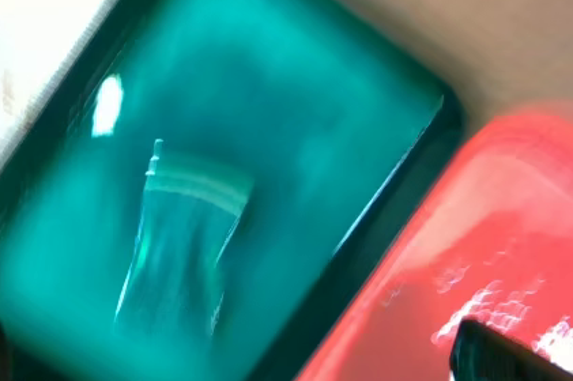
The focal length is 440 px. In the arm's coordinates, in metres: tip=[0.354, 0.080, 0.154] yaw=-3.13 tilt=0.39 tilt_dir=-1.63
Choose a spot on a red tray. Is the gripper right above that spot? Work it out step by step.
Red tray: pixel (530, 249)
Where the gripper would land: (224, 225)
Gap right in the image ≈ 0.189 m
Gap up in the image ≈ -0.015 m
Image right, in the arm's axes = (cos(yaw), sin(yaw)) = (cos(-3.13), sin(-3.13)) = (-1.000, -0.012)
Image up, in the arm's axes = (-sin(yaw), cos(yaw)) = (0.012, -1.000)
Move = gap right × image right + gap up × image up = 0.189 × (-1.000, -0.012) + (-0.015) × (0.012, -1.000) = (-0.189, 0.013) m
Target = tip + move = (0.354, 0.080) + (-0.189, 0.013) = (0.165, 0.093) m
Length of the move = √((-0.189)² + 0.013²) = 0.189 m
Lined up (within 0.02 m)? 0.189 ≥ 0.02, so no
